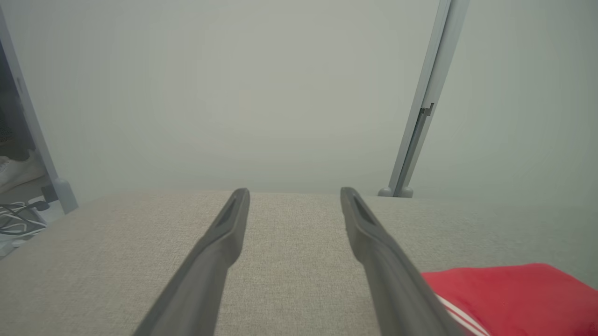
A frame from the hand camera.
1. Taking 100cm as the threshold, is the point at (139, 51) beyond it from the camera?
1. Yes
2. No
2
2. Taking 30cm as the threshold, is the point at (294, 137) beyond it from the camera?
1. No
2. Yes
2
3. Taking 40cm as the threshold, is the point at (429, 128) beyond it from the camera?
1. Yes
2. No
1
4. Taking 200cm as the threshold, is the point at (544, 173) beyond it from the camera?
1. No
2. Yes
1
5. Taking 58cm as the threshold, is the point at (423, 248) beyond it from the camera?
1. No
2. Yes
1
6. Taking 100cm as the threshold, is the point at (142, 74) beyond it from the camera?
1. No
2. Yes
1
